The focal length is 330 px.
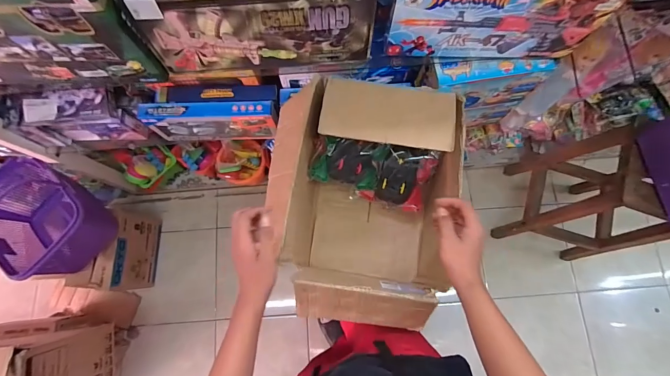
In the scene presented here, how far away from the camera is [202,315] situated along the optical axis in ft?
4.76

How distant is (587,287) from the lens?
155.5 centimetres

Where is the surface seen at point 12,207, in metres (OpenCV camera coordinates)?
(-1.114, 0.067, 1.155)

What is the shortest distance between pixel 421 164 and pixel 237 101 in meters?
0.50

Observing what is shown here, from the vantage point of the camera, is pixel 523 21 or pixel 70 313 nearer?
pixel 523 21

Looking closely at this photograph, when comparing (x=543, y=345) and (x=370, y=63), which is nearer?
(x=370, y=63)

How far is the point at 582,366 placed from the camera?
4.372 feet

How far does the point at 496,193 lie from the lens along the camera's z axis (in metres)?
1.54

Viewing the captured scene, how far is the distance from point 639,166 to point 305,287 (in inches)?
36.42

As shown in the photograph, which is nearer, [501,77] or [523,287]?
[501,77]

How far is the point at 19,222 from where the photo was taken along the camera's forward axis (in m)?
1.18

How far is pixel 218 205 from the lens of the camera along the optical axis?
1.51 m

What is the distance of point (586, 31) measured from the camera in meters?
0.66

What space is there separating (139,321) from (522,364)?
148.5cm

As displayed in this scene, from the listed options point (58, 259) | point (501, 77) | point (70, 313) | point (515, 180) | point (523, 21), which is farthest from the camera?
point (515, 180)

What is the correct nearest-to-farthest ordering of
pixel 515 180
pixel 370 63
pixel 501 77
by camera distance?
pixel 501 77, pixel 370 63, pixel 515 180

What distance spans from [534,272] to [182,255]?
151.5cm

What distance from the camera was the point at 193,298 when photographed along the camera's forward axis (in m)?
1.47

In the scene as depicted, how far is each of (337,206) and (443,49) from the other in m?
0.44

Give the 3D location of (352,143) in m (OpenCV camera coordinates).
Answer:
(0.039, -0.095, 0.715)

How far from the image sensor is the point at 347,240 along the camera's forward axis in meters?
0.86

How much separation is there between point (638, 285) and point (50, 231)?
2.35 metres

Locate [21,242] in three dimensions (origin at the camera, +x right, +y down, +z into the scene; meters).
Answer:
(-1.085, 0.188, 1.156)
